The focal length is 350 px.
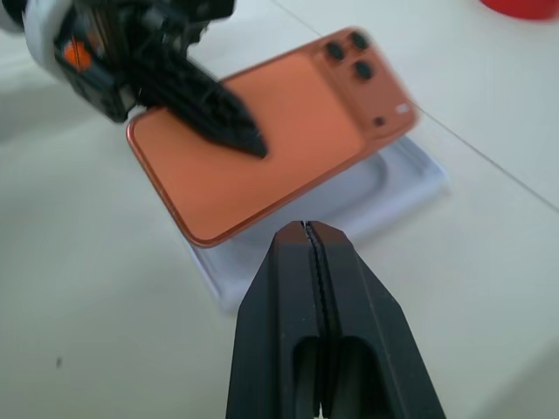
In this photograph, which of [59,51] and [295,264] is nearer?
[295,264]

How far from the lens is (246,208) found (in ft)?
0.521

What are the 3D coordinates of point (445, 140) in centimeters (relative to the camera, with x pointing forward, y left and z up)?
(26.9, -13.4, 5.4)

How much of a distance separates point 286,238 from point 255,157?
93 millimetres

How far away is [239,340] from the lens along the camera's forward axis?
0.063m

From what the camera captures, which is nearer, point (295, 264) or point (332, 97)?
point (295, 264)

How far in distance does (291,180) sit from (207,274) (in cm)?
6.9

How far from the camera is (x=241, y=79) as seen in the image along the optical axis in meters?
0.175

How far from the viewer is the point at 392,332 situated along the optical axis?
0.061 m

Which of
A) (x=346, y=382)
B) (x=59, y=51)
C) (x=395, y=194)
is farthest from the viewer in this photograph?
(x=395, y=194)

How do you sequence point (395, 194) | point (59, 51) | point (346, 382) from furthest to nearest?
point (395, 194)
point (59, 51)
point (346, 382)

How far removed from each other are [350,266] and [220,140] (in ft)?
0.360

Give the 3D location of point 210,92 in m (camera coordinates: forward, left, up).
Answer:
(0.159, 0.030, 0.054)

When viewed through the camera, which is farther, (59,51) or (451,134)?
(451,134)

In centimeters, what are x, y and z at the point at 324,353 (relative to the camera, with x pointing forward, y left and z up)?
(6.0, -0.9, -2.5)

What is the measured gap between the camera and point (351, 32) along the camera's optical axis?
195mm

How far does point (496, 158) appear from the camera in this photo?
258 mm

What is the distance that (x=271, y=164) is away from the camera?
16.7 centimetres

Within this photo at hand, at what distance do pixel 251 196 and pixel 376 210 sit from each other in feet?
0.320

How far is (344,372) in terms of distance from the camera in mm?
61

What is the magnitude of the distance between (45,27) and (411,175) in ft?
0.736

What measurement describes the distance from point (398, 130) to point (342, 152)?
0.118 feet

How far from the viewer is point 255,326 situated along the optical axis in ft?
0.204
